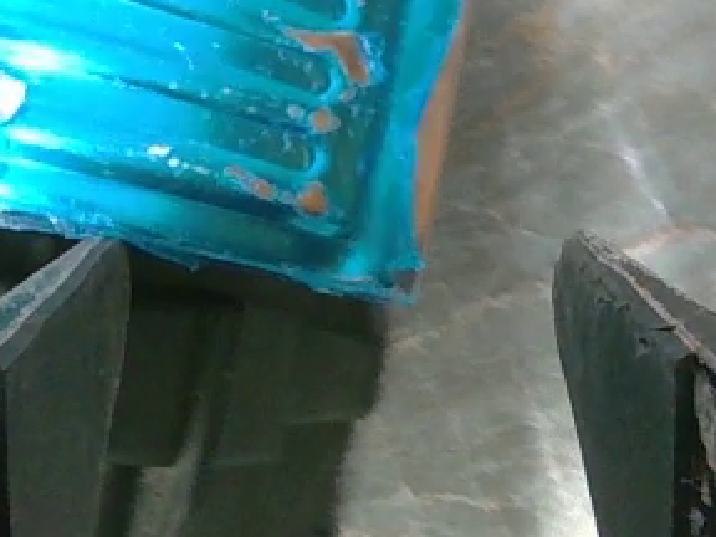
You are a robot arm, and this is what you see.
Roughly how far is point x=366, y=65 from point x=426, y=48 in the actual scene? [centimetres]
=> 1.3 centimetres
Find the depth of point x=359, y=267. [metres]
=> 0.166 metres
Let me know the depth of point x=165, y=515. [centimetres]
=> 19.7 centimetres
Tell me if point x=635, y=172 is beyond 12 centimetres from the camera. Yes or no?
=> yes
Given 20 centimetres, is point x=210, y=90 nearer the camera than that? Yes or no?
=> yes
